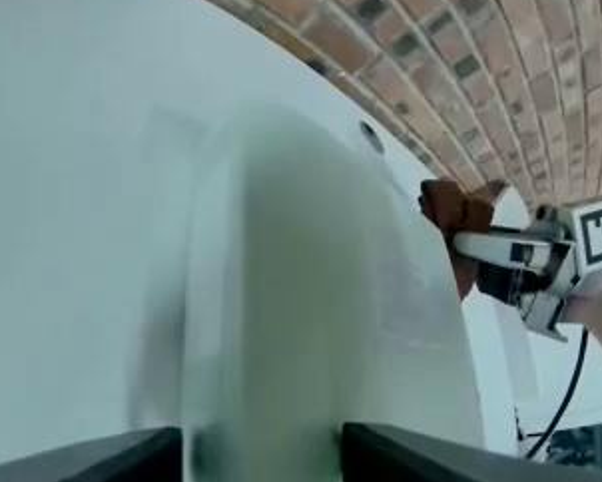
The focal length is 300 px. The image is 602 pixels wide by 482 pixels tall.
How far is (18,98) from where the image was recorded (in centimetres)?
11.5

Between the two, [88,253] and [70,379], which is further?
[88,253]

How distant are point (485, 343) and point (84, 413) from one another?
638 millimetres

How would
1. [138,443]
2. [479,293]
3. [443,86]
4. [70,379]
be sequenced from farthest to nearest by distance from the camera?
1. [479,293]
2. [443,86]
3. [70,379]
4. [138,443]

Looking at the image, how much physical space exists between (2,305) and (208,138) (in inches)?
6.38

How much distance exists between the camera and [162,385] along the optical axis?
0.374 feet

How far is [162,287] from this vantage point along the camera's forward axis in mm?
135

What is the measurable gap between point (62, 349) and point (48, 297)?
0.88 inches

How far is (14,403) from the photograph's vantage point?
0.070 m

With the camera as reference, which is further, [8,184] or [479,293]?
[479,293]

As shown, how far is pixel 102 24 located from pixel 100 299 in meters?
0.211

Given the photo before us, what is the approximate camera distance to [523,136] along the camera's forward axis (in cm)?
62.8

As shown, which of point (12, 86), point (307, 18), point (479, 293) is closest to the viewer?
point (12, 86)

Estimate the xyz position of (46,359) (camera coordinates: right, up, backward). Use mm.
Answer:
(-97, -43, -86)

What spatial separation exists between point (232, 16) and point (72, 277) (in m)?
0.363

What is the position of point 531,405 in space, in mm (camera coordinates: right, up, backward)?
(947, -616, -963)

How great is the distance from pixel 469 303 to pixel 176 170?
1.792ft

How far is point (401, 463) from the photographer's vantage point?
5.9 cm

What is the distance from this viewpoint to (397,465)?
0.060 m

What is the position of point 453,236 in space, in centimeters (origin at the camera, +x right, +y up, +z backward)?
(16.7, 0.8, -32.0)

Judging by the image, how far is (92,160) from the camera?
0.135 meters

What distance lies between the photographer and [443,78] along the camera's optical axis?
47.6 centimetres

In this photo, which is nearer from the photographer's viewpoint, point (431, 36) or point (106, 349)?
point (106, 349)
